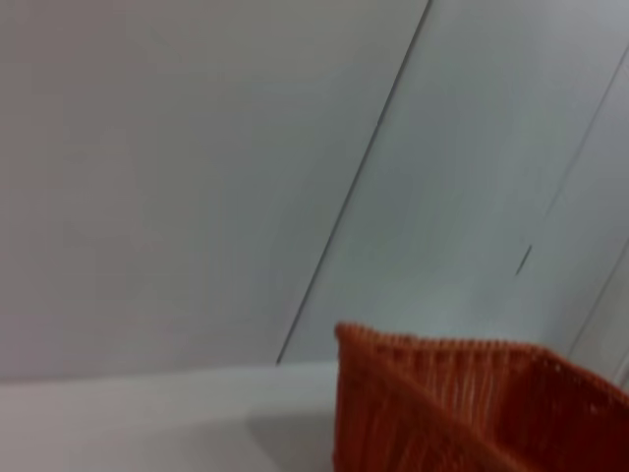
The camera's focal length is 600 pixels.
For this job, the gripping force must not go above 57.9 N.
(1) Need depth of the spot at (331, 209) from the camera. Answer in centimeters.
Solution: 46.2
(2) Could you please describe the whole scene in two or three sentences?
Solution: A reddish-orange basket with ribbed sides sits at the lower right, partly cut off by the edge of the photo. It is on a pale surface, with plain whitish-grey panels behind it separated by thin dark seams. The rest of the surface in view looks empty, and the image is slightly blurry.
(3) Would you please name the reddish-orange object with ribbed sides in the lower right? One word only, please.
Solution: Basket
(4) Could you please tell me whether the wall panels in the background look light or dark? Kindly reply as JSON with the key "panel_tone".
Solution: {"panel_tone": "light"}
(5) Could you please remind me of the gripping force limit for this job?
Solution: The gripping force limit is 57.9 N.
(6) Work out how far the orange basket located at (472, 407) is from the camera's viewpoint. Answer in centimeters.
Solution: 47.8
